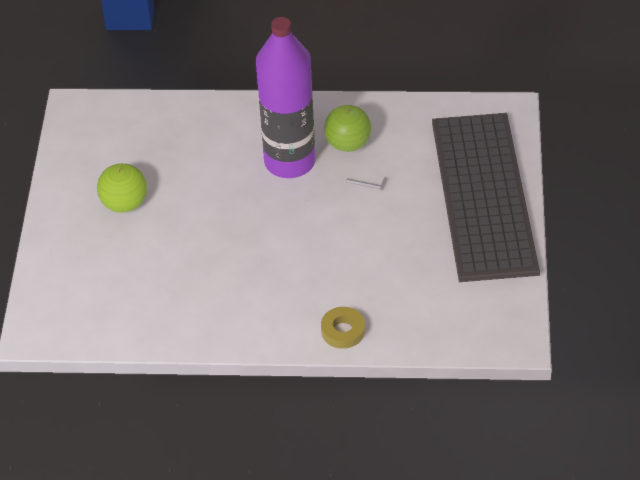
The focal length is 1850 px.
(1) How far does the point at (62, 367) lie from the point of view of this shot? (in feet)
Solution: 9.4 ft
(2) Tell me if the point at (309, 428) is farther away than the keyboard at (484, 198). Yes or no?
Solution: yes
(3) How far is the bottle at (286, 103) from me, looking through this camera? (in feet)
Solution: 9.7 ft
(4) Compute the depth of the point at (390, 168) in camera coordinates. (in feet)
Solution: 10.2 ft
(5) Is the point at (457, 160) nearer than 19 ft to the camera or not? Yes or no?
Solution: yes
